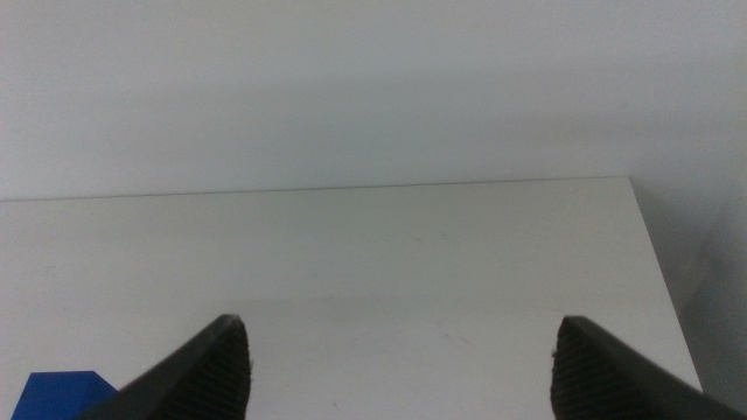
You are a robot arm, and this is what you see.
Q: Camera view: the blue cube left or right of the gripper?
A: Left
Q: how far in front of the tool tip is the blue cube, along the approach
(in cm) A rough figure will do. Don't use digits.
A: Twenty-two centimetres
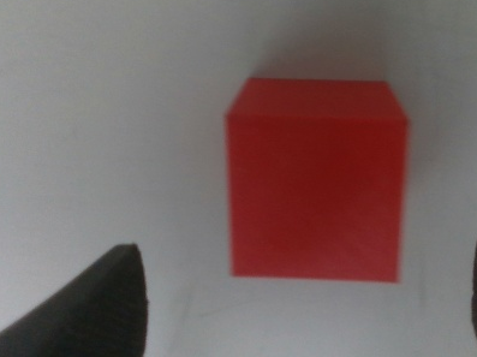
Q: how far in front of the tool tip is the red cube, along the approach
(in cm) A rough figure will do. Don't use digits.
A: Three centimetres
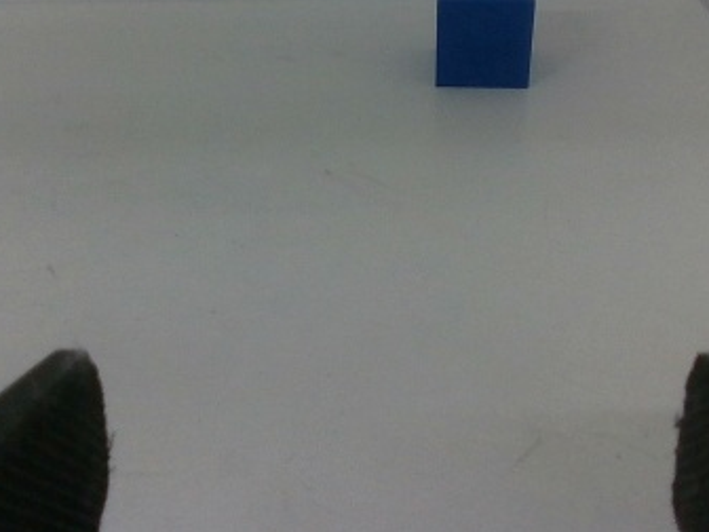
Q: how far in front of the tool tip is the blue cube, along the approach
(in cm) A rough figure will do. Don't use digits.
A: Thirty-nine centimetres
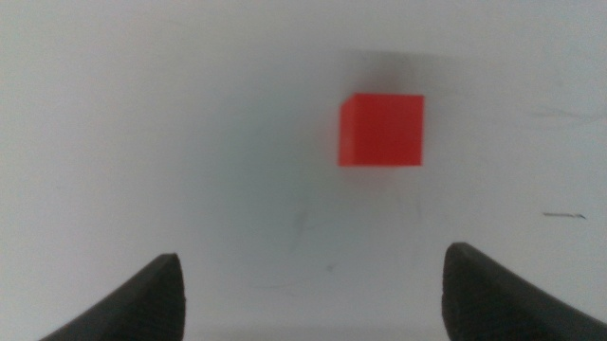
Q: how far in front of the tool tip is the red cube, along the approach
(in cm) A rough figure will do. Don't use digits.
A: Seventeen centimetres
